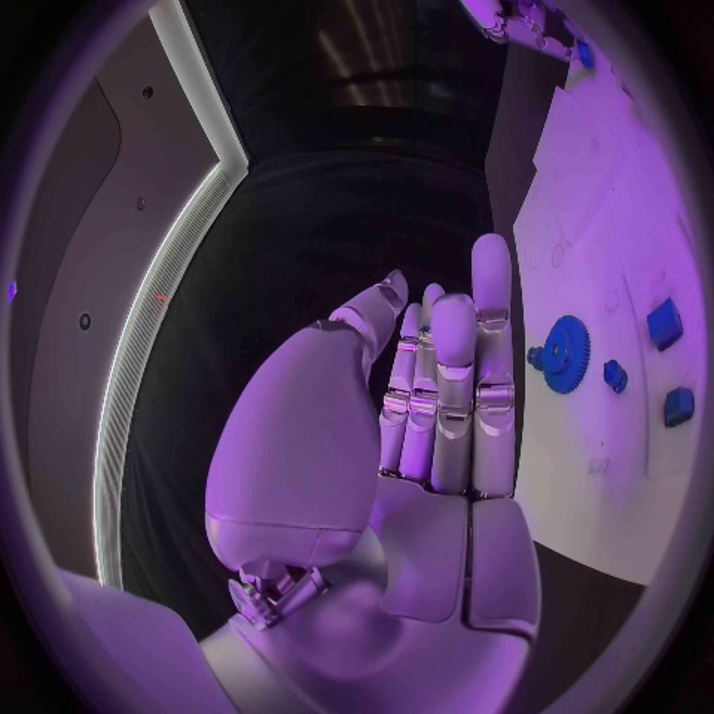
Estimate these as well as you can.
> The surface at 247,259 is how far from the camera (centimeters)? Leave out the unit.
87.9
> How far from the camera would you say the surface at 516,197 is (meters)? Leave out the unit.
0.254
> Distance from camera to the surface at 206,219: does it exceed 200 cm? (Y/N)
N
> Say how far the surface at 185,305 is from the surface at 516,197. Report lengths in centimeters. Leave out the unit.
145.1
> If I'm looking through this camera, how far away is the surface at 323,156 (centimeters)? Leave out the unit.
102.5
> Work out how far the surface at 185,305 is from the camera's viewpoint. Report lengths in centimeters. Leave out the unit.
90.8
